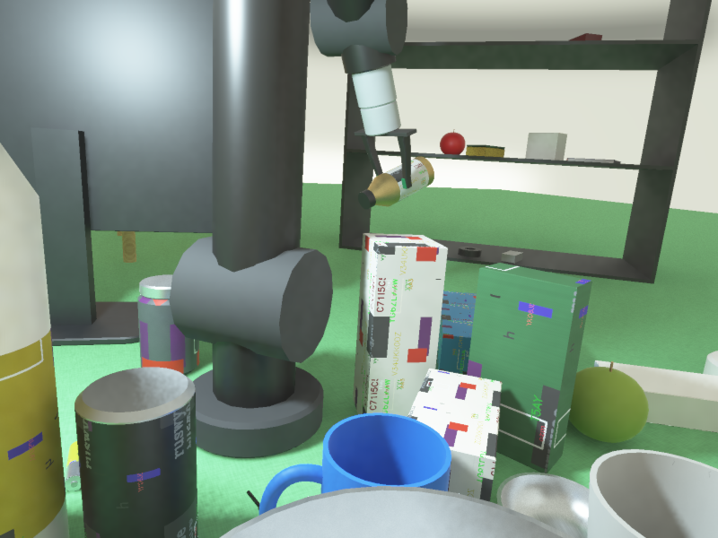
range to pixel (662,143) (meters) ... 1.26
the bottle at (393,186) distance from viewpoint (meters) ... 0.78
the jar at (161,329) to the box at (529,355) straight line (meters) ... 0.39
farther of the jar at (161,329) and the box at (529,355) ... jar
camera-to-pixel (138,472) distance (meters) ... 0.27
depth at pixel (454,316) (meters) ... 0.67
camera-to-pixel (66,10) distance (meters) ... 0.61
